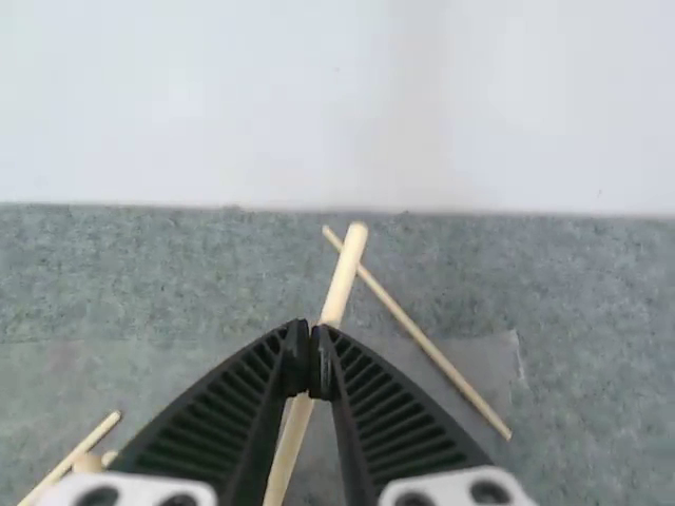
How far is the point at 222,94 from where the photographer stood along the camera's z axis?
0.314m

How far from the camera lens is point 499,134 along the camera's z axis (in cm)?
34.4

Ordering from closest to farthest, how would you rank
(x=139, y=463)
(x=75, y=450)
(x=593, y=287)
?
(x=139, y=463), (x=75, y=450), (x=593, y=287)

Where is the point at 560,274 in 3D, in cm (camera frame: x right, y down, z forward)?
(17.5, 1.9, 37.0)

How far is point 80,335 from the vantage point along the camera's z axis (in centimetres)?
32.2

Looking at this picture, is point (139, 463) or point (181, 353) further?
point (181, 353)

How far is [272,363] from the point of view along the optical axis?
115 mm

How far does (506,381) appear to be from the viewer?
1.065 ft

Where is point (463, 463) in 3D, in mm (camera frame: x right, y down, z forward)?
(23, 37, 84)

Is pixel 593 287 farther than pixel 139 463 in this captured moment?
Yes

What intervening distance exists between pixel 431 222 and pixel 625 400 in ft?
0.595

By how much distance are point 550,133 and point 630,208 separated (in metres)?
0.116

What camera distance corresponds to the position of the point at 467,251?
1.236 ft

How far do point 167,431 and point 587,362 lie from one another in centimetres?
32.5

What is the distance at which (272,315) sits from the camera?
0.336 metres

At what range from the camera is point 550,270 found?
0.372m

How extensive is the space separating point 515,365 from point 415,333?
0.071 metres
